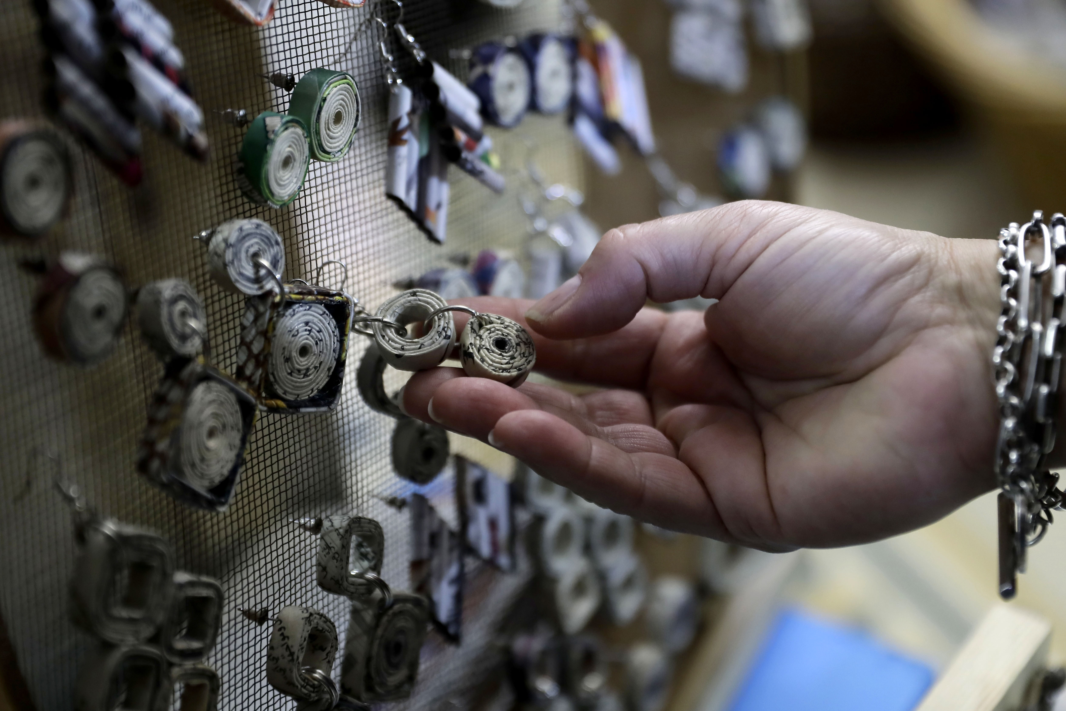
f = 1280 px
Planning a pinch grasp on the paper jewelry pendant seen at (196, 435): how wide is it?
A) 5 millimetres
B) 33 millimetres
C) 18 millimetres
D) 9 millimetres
B) 33 millimetres
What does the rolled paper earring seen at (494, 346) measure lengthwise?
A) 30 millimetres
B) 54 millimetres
A) 30 millimetres
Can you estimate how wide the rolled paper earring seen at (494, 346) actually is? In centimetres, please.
1.9 centimetres
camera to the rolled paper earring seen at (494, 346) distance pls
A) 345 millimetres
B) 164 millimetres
A) 345 millimetres
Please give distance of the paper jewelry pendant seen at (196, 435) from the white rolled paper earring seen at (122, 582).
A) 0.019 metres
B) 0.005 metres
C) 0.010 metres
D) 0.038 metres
D) 0.038 metres
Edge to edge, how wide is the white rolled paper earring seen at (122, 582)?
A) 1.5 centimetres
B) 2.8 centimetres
B) 2.8 centimetres
